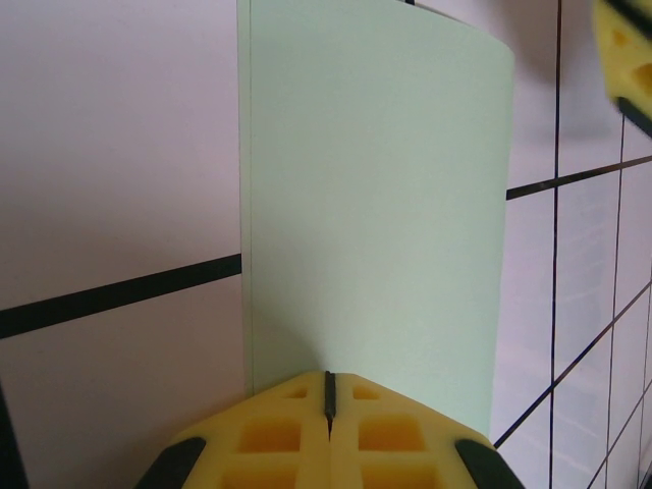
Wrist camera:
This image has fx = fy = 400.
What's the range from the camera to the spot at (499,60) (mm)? 136 millimetres
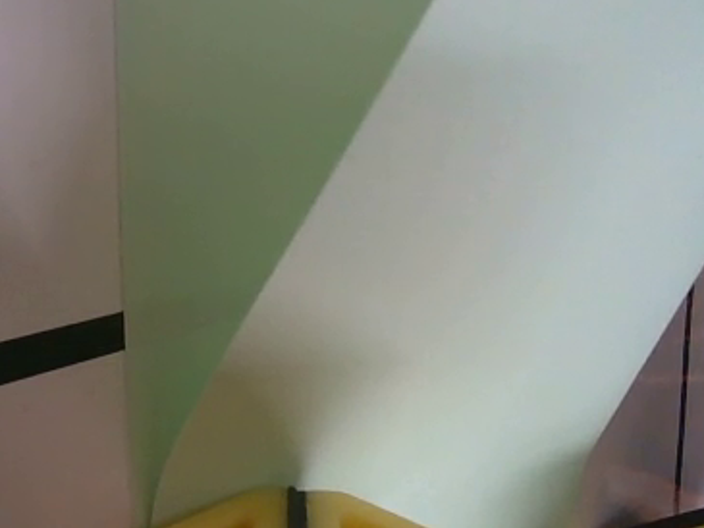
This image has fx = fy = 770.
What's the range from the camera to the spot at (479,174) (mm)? 110 millimetres
